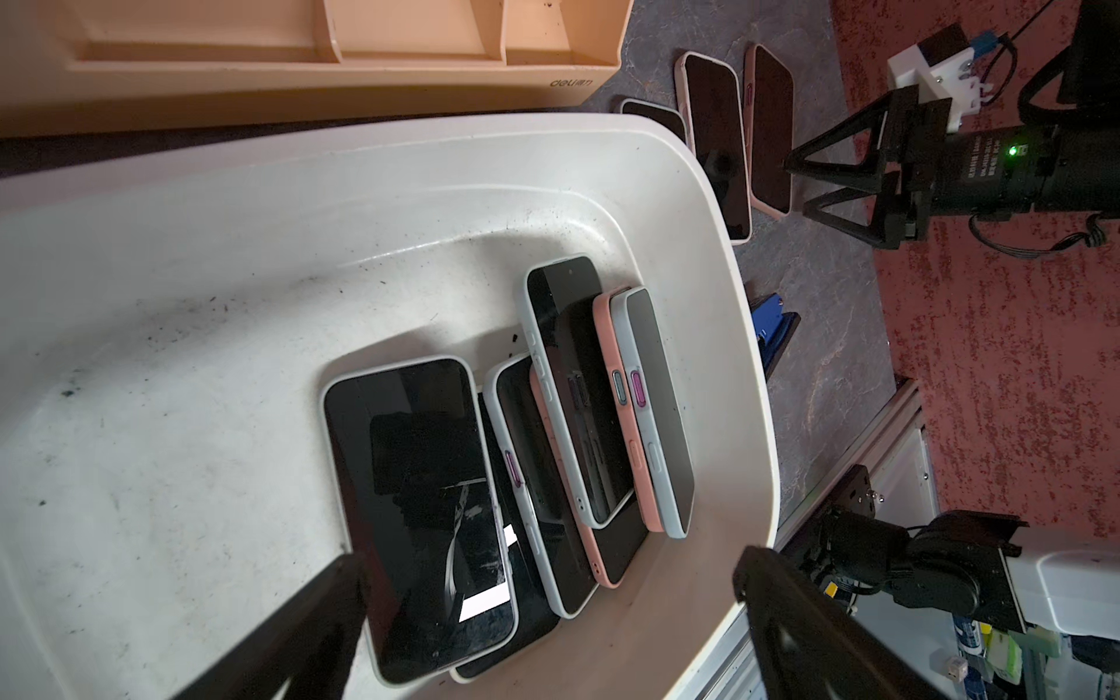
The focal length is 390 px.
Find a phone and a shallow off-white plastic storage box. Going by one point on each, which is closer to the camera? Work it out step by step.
Phone: at (402, 424), depth ≈ 19.8 cm
Shallow off-white plastic storage box: at (216, 275), depth ≈ 16.7 cm
Compare the depths: 16.7 < 19.8
Answer: shallow off-white plastic storage box
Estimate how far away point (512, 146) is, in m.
0.178
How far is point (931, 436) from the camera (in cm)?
59.6
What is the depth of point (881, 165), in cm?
29.4
